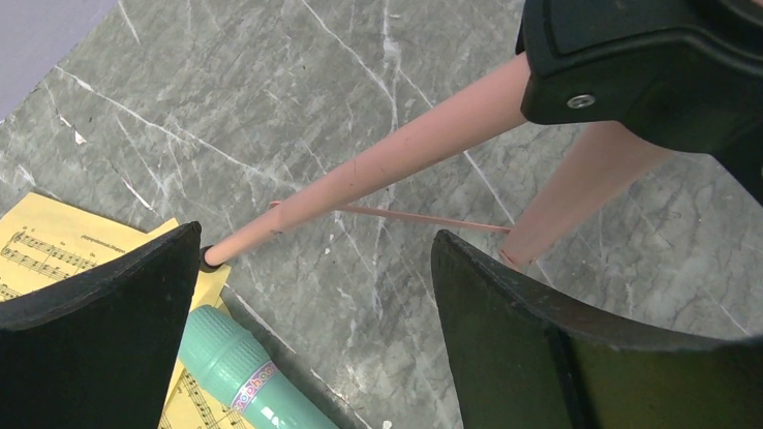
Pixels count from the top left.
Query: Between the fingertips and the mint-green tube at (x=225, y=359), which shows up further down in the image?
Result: the mint-green tube at (x=225, y=359)
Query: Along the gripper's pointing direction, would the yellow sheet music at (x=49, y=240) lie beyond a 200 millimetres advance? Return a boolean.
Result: false
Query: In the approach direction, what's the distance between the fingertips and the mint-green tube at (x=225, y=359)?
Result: 1 centimetre
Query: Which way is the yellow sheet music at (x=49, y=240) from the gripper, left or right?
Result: left
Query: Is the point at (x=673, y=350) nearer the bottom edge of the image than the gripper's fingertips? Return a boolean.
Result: true
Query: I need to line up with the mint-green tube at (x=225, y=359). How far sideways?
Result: left by 6 centimetres
